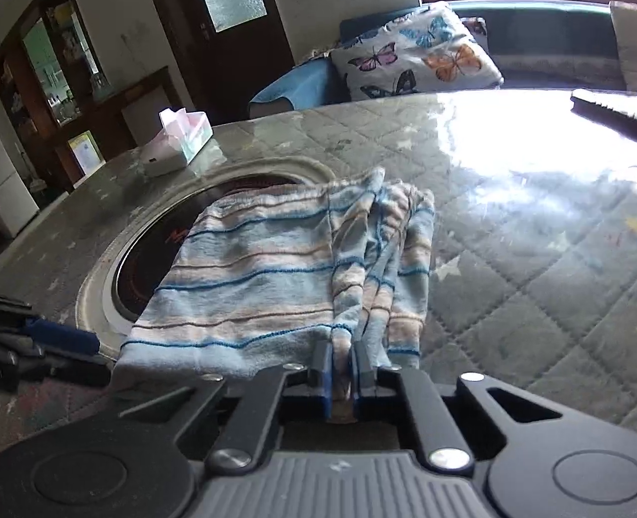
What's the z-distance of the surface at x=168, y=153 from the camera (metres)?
0.550 m.
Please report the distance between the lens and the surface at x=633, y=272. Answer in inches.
7.2 in.
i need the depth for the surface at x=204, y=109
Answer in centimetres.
249.6 cm.
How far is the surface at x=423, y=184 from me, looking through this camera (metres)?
0.331 m.
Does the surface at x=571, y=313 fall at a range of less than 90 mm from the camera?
No.
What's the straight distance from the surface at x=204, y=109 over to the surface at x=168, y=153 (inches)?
88.2 in.
